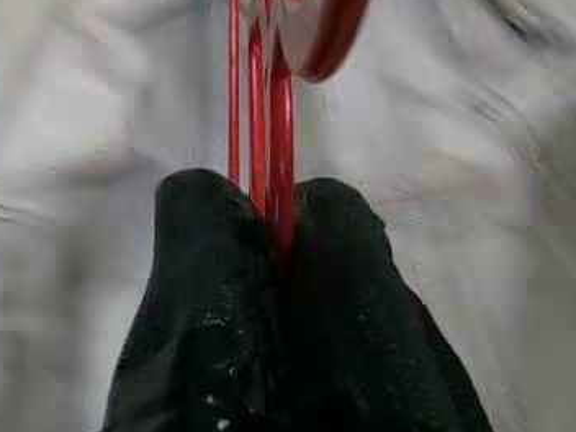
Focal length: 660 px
How far from the camera would you say the spot at pixel x=488, y=236 is? Measure in inches. -> 8.7 inches
How far apart, point to point, are the spot at pixel x=120, y=79 and the spot at pixel x=463, y=33? Measure in inches. -> 5.9 inches
What's the distance from my viewpoint to the spot at pixel x=400, y=84? Measure in inches. -> 10.4 inches
Let me know the depth of the spot at pixel x=120, y=79. Measure in inches. -> 9.5 inches
Which of the spot at pixel x=463, y=33 and the spot at pixel x=347, y=205 is the camera farther from? -> the spot at pixel x=463, y=33
